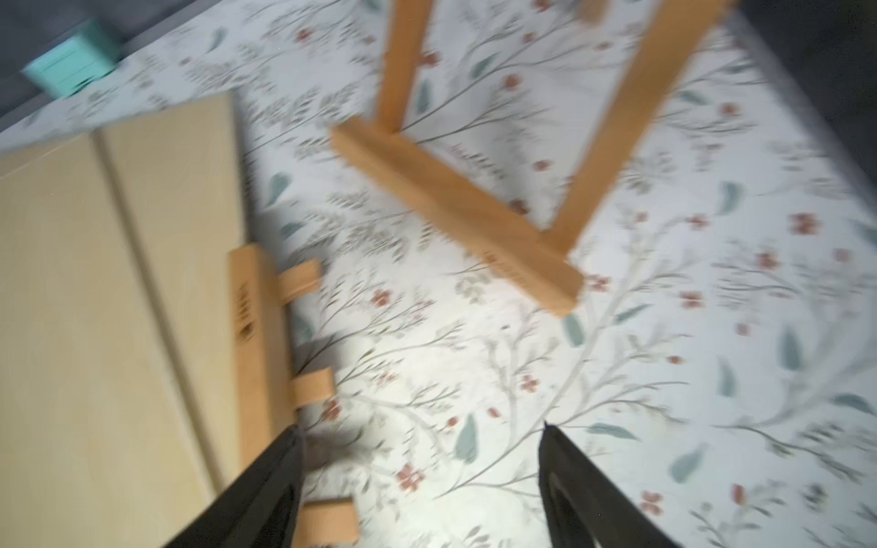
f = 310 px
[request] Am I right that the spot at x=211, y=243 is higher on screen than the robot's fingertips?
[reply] yes
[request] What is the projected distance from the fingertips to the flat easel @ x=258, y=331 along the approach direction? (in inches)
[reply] 3.7 inches
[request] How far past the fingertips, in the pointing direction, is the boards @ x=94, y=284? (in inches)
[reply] 5.1 inches
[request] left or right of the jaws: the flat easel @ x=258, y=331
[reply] left
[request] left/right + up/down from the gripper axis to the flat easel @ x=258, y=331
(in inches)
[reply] left: 4.2 inches, down: 1.3 inches
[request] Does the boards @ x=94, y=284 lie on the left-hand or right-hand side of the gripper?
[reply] left
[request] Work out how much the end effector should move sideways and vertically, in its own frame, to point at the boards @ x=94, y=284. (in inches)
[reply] left: 9.4 inches, down: 0.8 inches
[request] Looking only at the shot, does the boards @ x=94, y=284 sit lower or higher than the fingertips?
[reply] higher
